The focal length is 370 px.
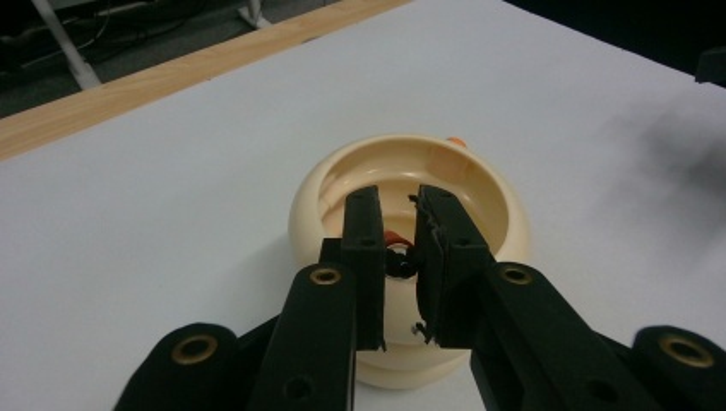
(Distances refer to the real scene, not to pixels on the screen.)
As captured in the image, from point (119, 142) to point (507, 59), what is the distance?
0.406 meters

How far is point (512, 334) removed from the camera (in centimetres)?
6.0

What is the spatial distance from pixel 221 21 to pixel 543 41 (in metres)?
1.725

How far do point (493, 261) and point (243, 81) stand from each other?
35.8cm

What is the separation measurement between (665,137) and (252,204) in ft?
1.228

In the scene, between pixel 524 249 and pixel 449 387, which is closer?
pixel 524 249

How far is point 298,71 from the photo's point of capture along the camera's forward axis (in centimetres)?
39.0

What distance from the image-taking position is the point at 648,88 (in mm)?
395

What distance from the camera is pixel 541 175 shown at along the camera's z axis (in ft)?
1.000

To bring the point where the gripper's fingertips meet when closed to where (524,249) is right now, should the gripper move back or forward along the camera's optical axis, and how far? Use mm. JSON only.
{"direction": "forward", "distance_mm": 37}

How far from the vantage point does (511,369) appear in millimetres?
63

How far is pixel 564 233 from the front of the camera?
0.879 ft

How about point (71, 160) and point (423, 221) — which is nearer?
point (423, 221)

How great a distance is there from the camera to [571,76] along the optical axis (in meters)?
0.404

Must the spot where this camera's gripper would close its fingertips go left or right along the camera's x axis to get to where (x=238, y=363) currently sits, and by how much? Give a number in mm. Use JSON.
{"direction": "left", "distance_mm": 31}

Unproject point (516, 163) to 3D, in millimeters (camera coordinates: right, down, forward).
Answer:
(131, -35, 313)

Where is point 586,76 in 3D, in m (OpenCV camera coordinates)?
(0.248, -0.142, 0.405)

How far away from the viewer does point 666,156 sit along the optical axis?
0.326 metres

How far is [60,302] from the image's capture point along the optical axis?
0.732ft

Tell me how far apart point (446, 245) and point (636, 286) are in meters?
0.236

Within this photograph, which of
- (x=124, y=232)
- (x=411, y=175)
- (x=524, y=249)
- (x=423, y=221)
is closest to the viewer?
(x=423, y=221)

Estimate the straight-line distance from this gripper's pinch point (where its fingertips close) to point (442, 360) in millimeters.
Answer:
82

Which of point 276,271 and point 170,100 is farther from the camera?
point 170,100

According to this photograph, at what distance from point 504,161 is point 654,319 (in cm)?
15.1

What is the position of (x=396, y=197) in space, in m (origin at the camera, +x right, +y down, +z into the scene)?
(0.019, -0.004, 0.200)

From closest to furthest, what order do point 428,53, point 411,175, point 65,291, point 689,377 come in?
point 689,377 < point 411,175 < point 65,291 < point 428,53

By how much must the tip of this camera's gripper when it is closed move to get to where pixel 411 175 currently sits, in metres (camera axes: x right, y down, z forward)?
(0.016, -0.022, 0.083)
